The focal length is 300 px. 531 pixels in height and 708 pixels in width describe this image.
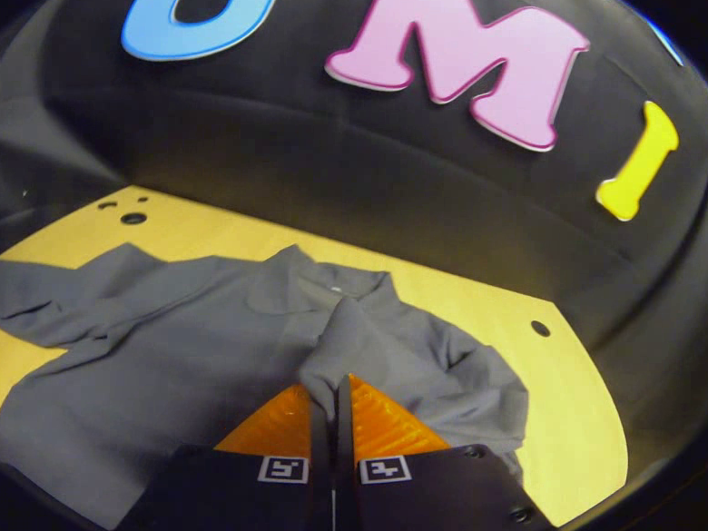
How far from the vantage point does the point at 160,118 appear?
35.4 centimetres

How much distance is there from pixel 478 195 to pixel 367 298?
0.870 ft

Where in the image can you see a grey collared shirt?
(181, 348)

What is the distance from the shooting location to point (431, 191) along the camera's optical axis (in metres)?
0.447

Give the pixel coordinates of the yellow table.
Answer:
(564, 393)

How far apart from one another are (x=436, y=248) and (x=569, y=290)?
42.5cm

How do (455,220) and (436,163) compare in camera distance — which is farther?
(455,220)

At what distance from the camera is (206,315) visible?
319 mm

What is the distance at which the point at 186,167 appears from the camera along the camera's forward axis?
17.38 inches

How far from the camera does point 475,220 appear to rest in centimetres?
48.3

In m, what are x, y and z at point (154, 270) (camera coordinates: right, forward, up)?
(-0.265, 0.324, -0.009)

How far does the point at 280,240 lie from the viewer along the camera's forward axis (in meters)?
0.505

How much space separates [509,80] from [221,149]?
468 millimetres

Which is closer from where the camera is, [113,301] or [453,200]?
[113,301]

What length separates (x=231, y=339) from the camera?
0.305 m

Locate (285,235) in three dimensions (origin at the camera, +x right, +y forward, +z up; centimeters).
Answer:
(-12.5, 52.1, 6.2)

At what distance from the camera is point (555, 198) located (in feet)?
1.387

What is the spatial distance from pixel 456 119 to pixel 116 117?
600mm

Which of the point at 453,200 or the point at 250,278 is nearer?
the point at 250,278
